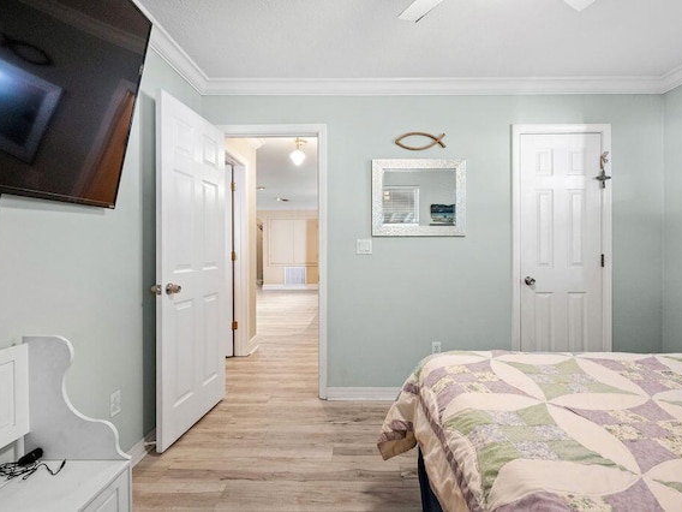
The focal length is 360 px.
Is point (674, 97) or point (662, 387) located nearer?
point (662, 387)

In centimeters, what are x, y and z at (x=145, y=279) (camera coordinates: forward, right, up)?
(220, -115, -14)

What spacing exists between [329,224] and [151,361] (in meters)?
1.51

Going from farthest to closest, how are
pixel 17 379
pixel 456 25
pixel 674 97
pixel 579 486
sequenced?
1. pixel 674 97
2. pixel 456 25
3. pixel 17 379
4. pixel 579 486

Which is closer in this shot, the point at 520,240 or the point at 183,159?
the point at 183,159

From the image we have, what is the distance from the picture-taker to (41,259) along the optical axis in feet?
4.85

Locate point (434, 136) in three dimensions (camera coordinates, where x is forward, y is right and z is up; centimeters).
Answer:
(280, 73, 93)

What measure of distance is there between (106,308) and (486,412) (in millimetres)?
1803

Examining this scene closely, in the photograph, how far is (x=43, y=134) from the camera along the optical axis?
4.19 feet

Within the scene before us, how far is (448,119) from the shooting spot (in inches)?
111

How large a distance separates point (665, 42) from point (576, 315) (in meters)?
1.91

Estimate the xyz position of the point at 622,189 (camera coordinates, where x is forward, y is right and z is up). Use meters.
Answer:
(2.75, 2.20, 0.52)

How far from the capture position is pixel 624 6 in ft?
6.19

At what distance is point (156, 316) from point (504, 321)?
96.4 inches

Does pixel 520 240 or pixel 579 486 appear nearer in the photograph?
pixel 579 486

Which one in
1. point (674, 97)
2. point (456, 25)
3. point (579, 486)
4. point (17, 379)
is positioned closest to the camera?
point (579, 486)

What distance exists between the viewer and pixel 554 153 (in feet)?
9.07

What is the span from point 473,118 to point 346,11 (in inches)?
52.4

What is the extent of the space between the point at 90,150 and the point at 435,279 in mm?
2284

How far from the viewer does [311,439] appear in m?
2.25

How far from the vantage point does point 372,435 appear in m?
2.28

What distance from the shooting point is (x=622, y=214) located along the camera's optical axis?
2748 millimetres

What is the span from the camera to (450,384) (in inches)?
51.9
